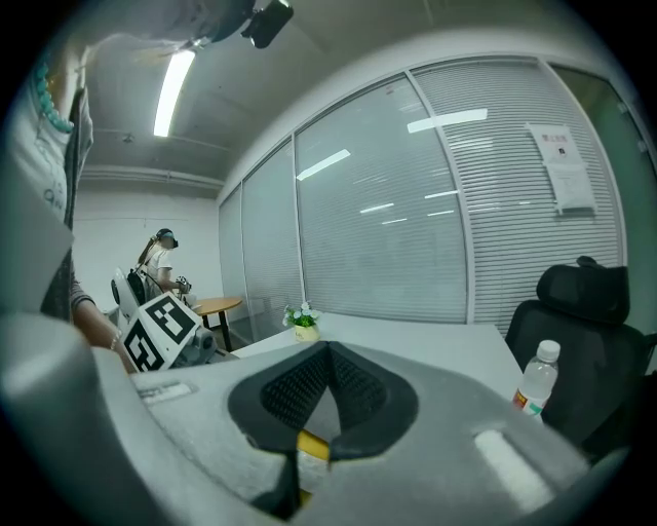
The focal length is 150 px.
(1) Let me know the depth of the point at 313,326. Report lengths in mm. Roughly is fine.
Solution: 707 millimeters.
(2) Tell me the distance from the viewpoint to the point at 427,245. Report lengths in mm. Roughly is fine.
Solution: 732 millimeters.
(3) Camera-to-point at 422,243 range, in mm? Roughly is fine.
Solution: 748 millimeters.
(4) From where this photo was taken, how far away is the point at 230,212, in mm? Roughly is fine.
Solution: 2342 millimeters.
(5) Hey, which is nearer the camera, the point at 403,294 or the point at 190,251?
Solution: The point at 403,294.
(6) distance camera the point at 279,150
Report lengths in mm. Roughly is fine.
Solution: 1476 millimeters.
